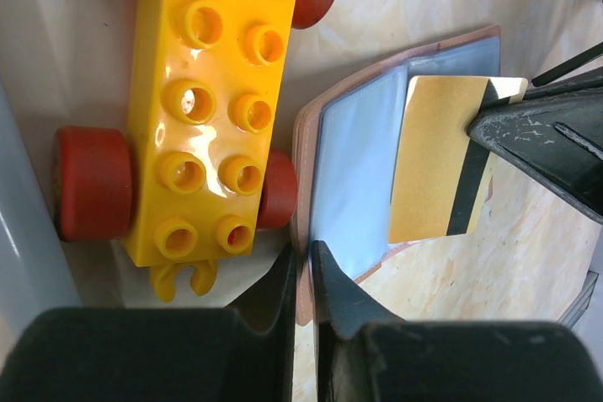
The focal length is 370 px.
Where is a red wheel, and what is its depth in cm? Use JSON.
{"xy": [91, 164], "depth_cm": 7.5}
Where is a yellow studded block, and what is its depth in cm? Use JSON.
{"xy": [210, 46], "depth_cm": 7.5}
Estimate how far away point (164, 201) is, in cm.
8.3
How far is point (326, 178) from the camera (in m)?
0.140
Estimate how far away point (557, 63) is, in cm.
26.4
